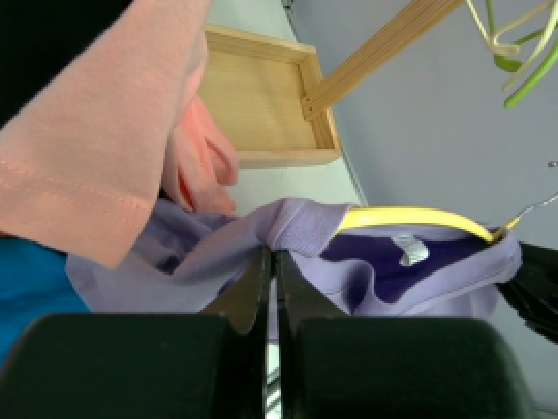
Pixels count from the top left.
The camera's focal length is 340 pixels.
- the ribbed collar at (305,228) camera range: 14.4 centimetres
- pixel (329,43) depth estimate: 76.9 centimetres
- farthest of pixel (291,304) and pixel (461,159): pixel (461,159)
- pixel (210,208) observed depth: 49.0 centimetres
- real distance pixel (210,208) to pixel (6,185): 38.9 centimetres
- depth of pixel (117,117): 10.2 centimetres
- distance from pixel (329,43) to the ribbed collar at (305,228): 74.4 centimetres
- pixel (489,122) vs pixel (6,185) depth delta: 47.5 centimetres
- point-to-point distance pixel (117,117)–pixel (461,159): 65.8 centimetres
